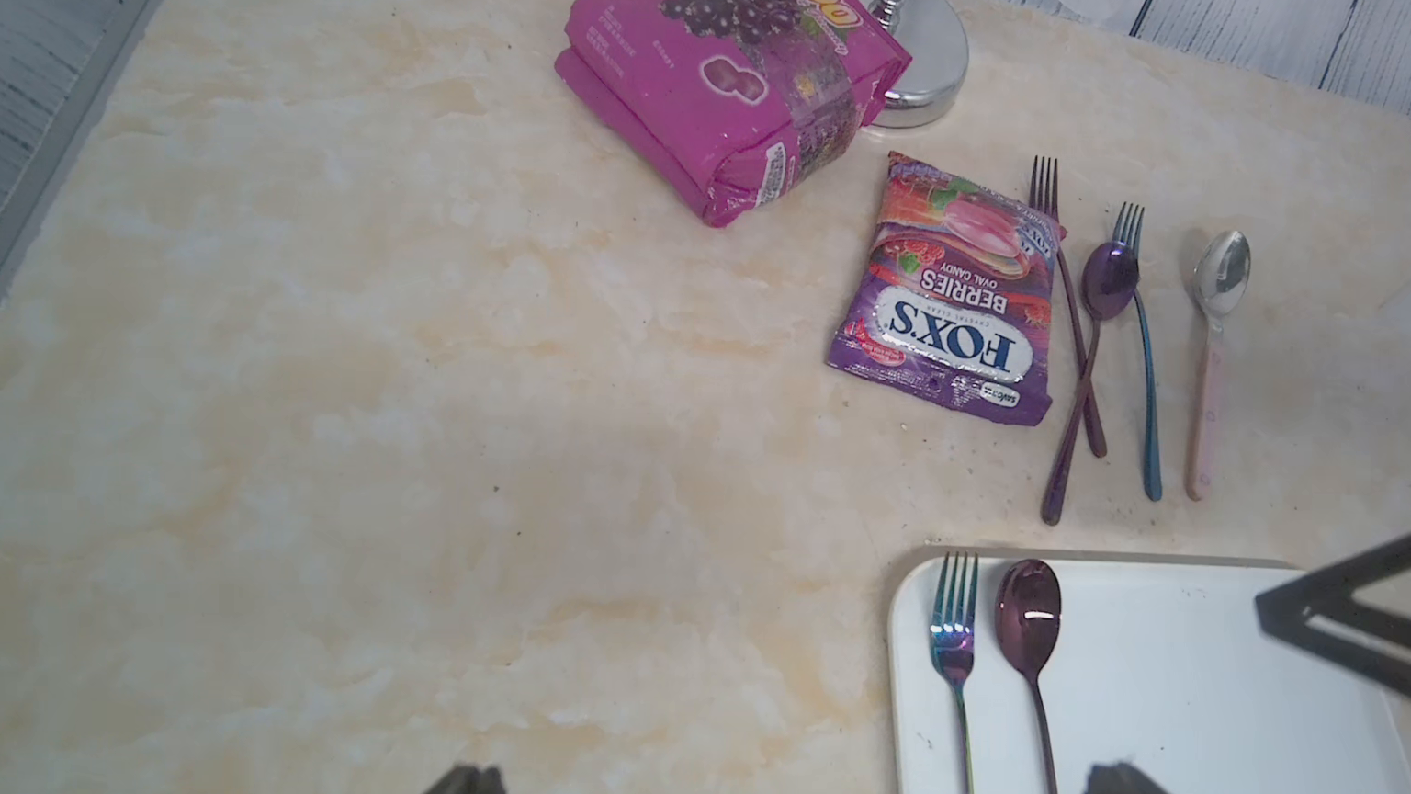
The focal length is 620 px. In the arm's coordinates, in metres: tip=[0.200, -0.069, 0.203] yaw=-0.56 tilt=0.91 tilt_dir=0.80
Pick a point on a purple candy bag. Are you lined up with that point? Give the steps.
Purple candy bag: at (731, 61)
Spot straight below the gripper: (653, 733)
Error right in the image ~ 0.015 m
Error up in the image ~ 0.304 m
Image right, in the arm's axes = (cos(yaw), sin(yaw)) = (cos(-0.56), sin(-0.56)) = (0.847, -0.531)
Image up, in the arm's axes = (-sin(yaw), cos(yaw)) = (0.531, 0.847)
Move = error right * image right + error up * image up = 0.015 * (0.847, -0.531) + 0.304 * (0.531, 0.847) = (0.174, 0.250) m
Goal = tip + move = (0.200, -0.069) + (0.174, 0.250) = (0.374, 0.181) m
Length of the move = sqrt(0.174**2 + 0.250**2) = 0.305 m
Lined up (within 0.02 m)? 0.305 >= 0.02, so no
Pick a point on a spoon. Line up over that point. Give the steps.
Spoon: at (1032, 585)
Spot straight below the gripper: (653, 733)
Error right in the image ~ 0.181 m
Error up in the image ~ 0.062 m
Image right, in the arm's axes = (cos(yaw), sin(yaw)) = (cos(-0.56), sin(-0.56)) = (0.847, -0.531)
Image up, in the arm's axes = (-sin(yaw), cos(yaw)) = (0.531, 0.847)
Move = error right * image right + error up * image up = 0.181 * (0.847, -0.531) + 0.062 * (0.531, 0.847) = (0.186, -0.044) m
Goal = tip + move = (0.200, -0.069) + (0.186, -0.044) = (0.386, -0.113) m
Length of the move = sqrt(0.186**2 + (-0.044)**2) = 0.191 m
Lined up before moving (within 0.02 m)? 0.191 >= 0.02, so no
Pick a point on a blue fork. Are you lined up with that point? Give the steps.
Blue fork: at (958, 581)
Spot straight below the gripper: (653, 733)
Error right in the image ~ 0.144 m
Error up in the image ~ 0.063 m
Image right, in the arm's axes = (cos(yaw), sin(yaw)) = (cos(-0.56), sin(-0.56)) = (0.847, -0.531)
Image up, in the arm's axes = (-sin(yaw), cos(yaw)) = (0.531, 0.847)
Move = error right * image right + error up * image up = 0.144 * (0.847, -0.531) + 0.063 * (0.531, 0.847) = (0.155, -0.023) m
Goal = tip + move = (0.200, -0.069) + (0.155, -0.023) = (0.355, -0.092) m
Length of the move = sqrt(0.155**2 + (-0.023)**2) = 0.157 m
Lined up (within 0.02 m)? 0.157 >= 0.02, so no
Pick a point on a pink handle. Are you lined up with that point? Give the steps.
Pink handle: at (1203, 448)
Spot straight below the gripper: (653, 733)
Error right in the image ~ 0.338 m
Error up in the image ~ 0.152 m
Image right, in the arm's axes = (cos(yaw), sin(yaw)) = (cos(-0.56), sin(-0.56)) = (0.847, -0.531)
Image up, in the arm's axes = (-sin(yaw), cos(yaw)) = (0.531, 0.847)
Move = error right * image right + error up * image up = 0.338 * (0.847, -0.531) + 0.152 * (0.531, 0.847) = (0.367, -0.051) m
Goal = tip + move = (0.200, -0.069) + (0.367, -0.051) = (0.567, -0.120) m
Length of the move = sqrt(0.367**2 + (-0.051)**2) = 0.371 m
Lined up (within 0.02 m)? 0.371 >= 0.02, so no
